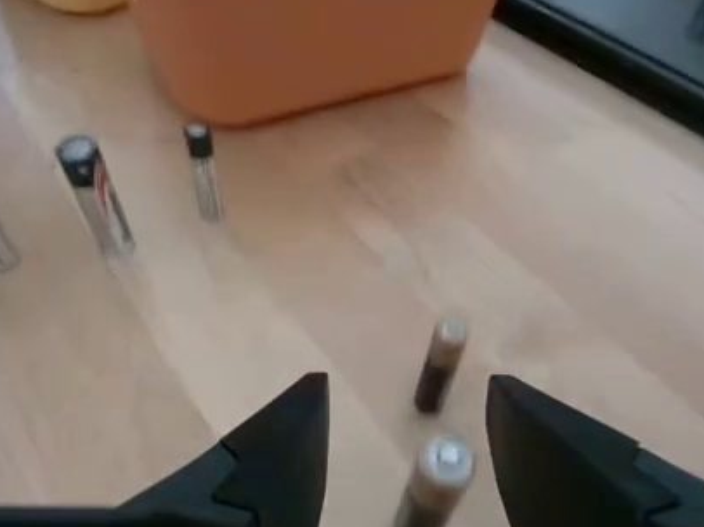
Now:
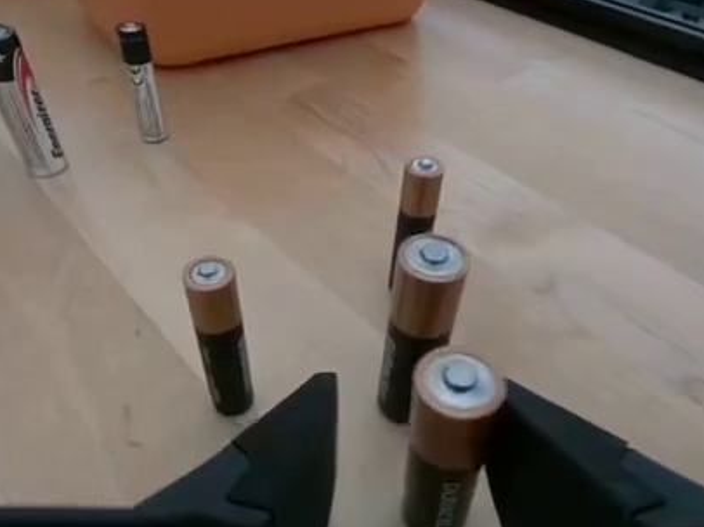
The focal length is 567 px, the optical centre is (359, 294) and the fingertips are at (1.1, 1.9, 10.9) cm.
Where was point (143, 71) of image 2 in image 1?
[205, 165]
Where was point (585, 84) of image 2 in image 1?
[624, 158]
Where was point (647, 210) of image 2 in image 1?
[663, 323]
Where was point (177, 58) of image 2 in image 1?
[235, 120]
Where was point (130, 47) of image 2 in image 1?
[195, 145]
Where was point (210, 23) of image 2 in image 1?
[268, 91]
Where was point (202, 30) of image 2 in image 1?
[260, 97]
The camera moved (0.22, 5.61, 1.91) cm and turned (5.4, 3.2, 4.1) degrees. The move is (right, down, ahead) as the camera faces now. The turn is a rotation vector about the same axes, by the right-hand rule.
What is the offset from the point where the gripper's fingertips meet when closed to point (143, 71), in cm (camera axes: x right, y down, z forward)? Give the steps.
In image 1: (205, 165)
Lens distortion: small
Corrected for the turn = (205, 165) rotated by (-5.4, -3.2, -4.1) degrees = (166, 231)
Parallax in y = 231 − 71 = 160 px
Pixels from centre = 231 − 294 = -63 px
Depth = (focal length × move down − pixels from centre × move ahead) ÷ parallax = (567 × 5.61 − (-63) × 1.91) ÷ 160 = (3180.87 − (-120.33)) ÷ 160 = 3301.2 ÷ 160 = 20.6 cm
Right of the camera = (x − centre x) × depth ÷ focal length = (143 − 359) × 20.6 ÷ 567 = -7.8 cm
Down from the camera = (y − centre y) × depth ÷ focal length = (71 − 294) × 20.6 ÷ 567 = -8.1 cm
Offset = (right, down, depth) − fingertips = (-7.8, -8.1, 20.6) − (1.1, 1.9, 10.9) = (-8.9, -10.0, 9.7) cm
Between the fingers? no
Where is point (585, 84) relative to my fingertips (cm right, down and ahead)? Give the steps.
In image 1: (624, 158)
Lens distortion: small
Corrected for the turn = (624, 158) rotated by (-5.4, -3.2, -4.1) degrees = (574, 199)
Parallax in y = 199 − 84 = 115 px
Pixels from centre = 199 − 294 = -95 px
Depth = (focal length × move down − pixels from centre × move ahead) ÷ parallax = (567 × 5.61 − (-95) × 1.91) ÷ 115 = (3180.87 − (-181.45)) ÷ 115 = 3362.32 ÷ 115 = 29.2 cm
Right of the camera ≈ 11.7 cm
Down from the camera ≈ -11.0 cm
Offset = (right, down, depth) − fingertips = (11.7, -11.0, 29.2) − (1.1, 1.9, 10.9) = (10.6, -12.9, 18.3) cm
Between the fingers? no
